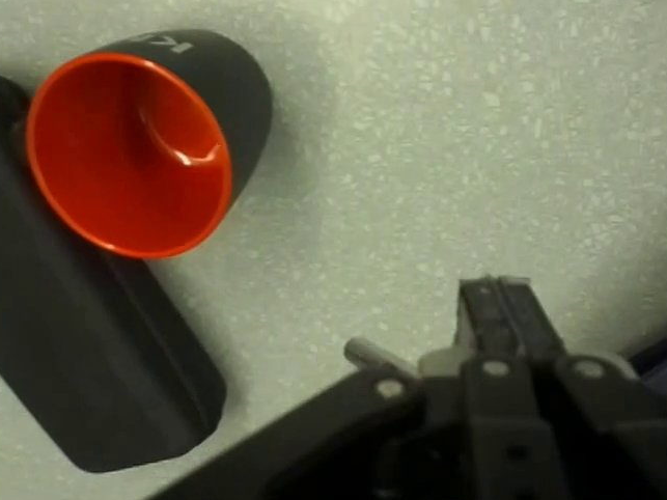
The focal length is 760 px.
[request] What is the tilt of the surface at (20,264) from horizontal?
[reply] 1 deg.
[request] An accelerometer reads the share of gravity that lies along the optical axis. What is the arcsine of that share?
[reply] 59 deg.
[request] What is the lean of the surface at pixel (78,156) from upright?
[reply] 6 deg.
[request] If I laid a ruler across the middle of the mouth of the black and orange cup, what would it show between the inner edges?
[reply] 8.4 cm.
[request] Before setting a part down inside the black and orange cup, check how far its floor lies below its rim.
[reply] 7.8 cm.
